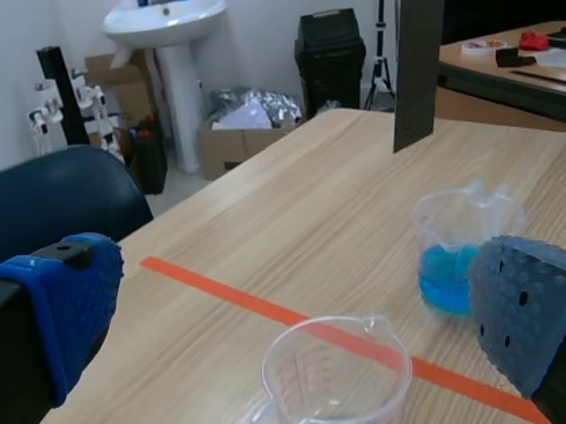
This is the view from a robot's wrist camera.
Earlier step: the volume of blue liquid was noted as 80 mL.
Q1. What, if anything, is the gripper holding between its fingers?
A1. Nothing; it is open

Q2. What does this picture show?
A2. It shows an open gripper over a wooden table with two clear beakers, one of them containing blue liquid, in a room with a sink in the background.

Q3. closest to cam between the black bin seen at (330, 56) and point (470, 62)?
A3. point (470, 62)

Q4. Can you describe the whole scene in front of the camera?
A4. A light wood-grain table has a strip of orange tape across it, with an empty clear beaker near the front and another clear beaker holding blue liquid on the right. Blue textured gripper pads show at the left and right edges. Behind the table are a white pedestal sink, cardboard boxes, a black bin and a tripod.

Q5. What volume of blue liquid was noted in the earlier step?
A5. 80 mL

